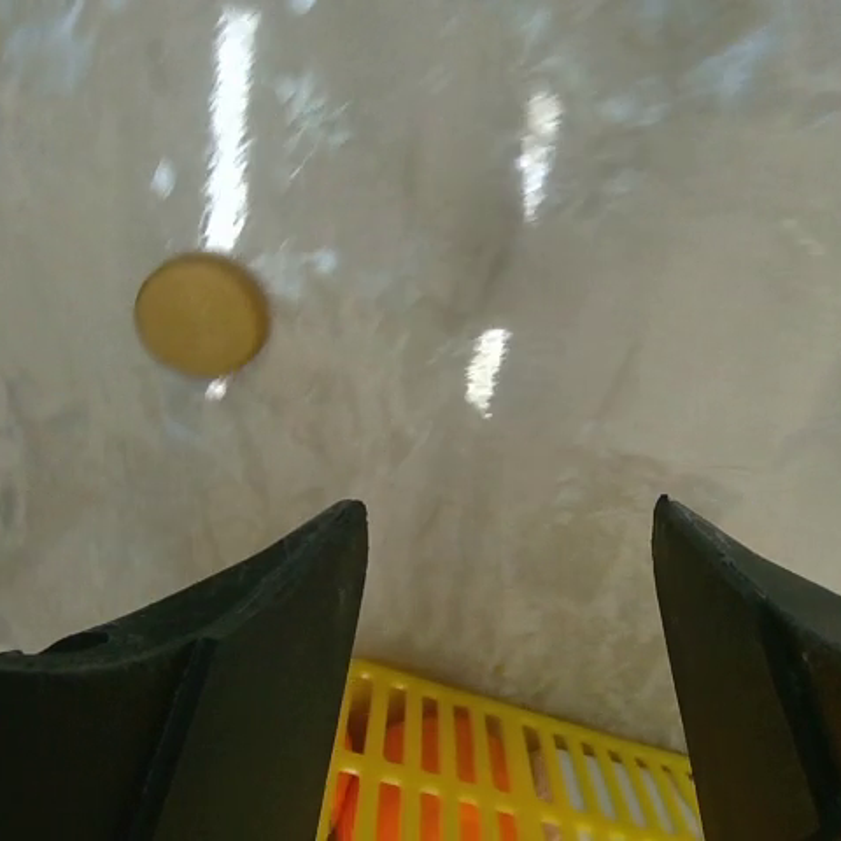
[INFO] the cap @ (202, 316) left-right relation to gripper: left
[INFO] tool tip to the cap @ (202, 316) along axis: 0.088 metres
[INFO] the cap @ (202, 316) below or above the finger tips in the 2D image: above
